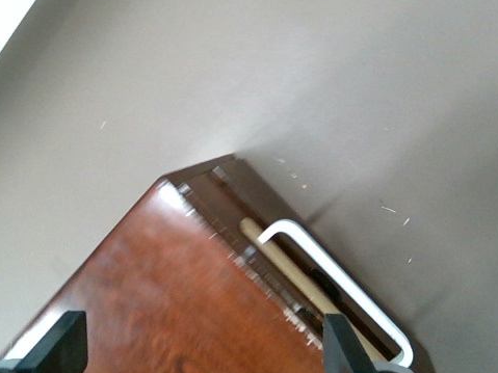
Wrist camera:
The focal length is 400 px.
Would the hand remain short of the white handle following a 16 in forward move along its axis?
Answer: No.
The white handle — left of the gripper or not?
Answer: No.
